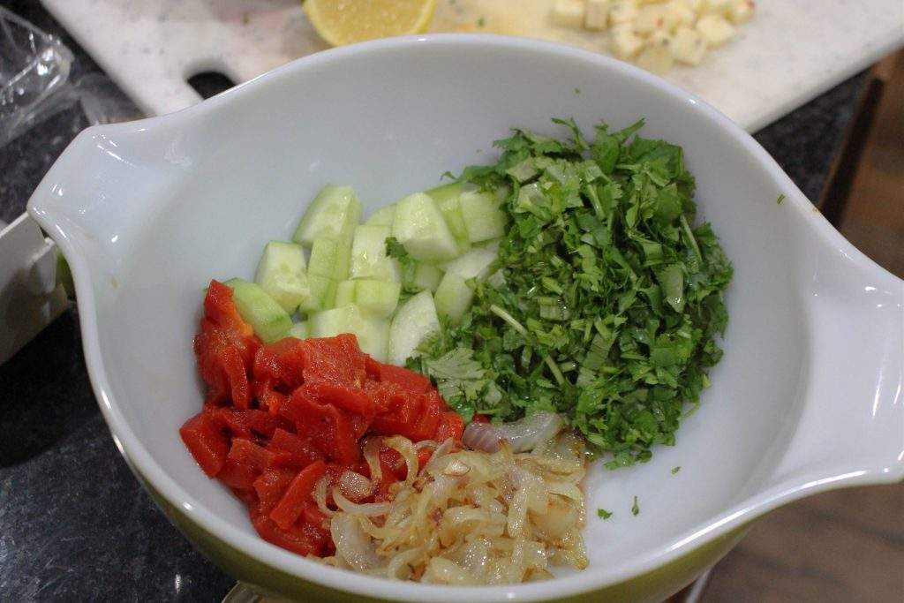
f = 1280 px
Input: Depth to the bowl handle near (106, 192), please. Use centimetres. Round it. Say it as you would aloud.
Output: Forty centimetres
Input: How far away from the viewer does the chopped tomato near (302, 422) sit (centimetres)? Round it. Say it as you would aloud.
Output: Forty-one centimetres
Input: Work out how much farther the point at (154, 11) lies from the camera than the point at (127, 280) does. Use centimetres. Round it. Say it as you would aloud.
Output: Eighteen centimetres
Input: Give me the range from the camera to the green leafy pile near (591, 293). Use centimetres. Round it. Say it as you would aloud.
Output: Forty-four centimetres
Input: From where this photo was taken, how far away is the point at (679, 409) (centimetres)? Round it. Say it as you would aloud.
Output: Forty-four centimetres
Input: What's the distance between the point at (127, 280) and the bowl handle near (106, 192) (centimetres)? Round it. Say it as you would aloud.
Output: Three centimetres
